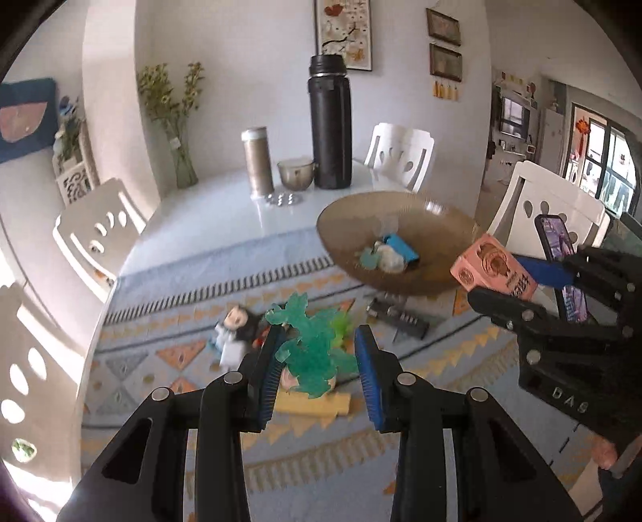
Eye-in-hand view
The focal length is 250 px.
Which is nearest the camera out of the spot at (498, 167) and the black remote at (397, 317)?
black remote at (397, 317)
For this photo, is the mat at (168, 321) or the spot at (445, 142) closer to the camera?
mat at (168, 321)
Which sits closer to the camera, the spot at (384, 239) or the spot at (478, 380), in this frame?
spot at (478, 380)
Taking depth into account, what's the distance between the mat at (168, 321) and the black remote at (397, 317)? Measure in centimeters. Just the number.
31.4
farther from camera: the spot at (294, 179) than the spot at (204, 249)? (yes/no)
yes
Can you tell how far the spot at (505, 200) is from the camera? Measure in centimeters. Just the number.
59.4
